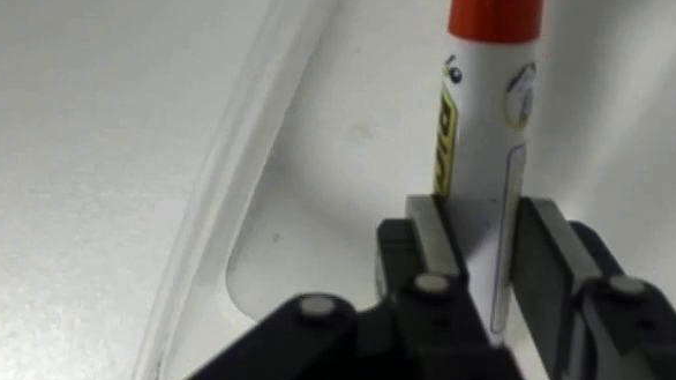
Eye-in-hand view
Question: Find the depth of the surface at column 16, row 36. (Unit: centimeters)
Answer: approx. 21.1 cm

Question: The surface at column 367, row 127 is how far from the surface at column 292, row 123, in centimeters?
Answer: approx. 1.9 cm

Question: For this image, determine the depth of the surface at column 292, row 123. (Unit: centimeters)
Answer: approx. 21.9 cm

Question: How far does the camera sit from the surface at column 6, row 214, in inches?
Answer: approx. 9.1 in

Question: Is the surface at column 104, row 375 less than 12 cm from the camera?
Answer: nope

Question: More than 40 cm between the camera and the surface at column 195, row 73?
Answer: nope

